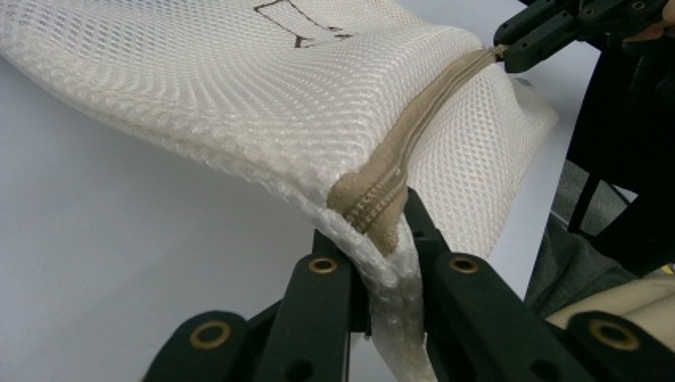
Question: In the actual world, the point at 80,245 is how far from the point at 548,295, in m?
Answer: around 0.289 m

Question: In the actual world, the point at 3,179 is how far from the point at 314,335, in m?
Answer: around 0.140 m

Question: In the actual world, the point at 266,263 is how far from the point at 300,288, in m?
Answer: around 0.080 m

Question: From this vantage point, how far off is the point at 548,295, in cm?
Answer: around 25.6 cm

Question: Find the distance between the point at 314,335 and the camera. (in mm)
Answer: around 54 mm

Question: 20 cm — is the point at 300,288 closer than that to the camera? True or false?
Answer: true

